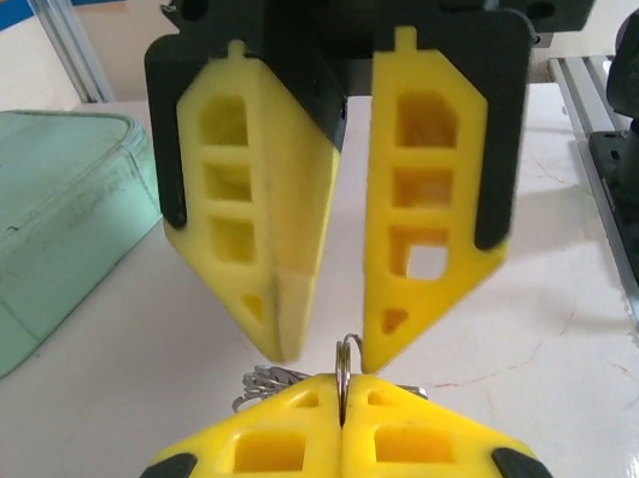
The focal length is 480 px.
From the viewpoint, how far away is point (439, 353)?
308mm

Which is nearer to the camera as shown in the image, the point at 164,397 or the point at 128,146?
the point at 164,397

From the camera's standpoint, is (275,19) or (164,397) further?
(164,397)

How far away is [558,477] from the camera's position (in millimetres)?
241

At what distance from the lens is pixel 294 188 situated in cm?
10.7

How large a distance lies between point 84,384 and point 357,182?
0.288 metres

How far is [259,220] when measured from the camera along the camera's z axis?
0.095 metres

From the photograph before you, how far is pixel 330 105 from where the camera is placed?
0.132 m

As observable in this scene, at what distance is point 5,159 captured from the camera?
0.421m

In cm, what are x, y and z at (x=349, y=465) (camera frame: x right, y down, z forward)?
(0.4, 3.0, 6.3)

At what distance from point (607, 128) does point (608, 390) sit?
1.026 ft

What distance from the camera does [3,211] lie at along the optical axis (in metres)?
0.360

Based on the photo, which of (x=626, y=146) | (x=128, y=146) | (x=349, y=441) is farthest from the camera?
(x=128, y=146)

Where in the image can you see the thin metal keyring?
(344, 361)

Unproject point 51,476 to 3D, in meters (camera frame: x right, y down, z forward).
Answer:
(-0.160, 0.142, 0.290)

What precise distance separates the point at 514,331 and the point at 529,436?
71mm

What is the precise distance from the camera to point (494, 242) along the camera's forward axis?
0.082m
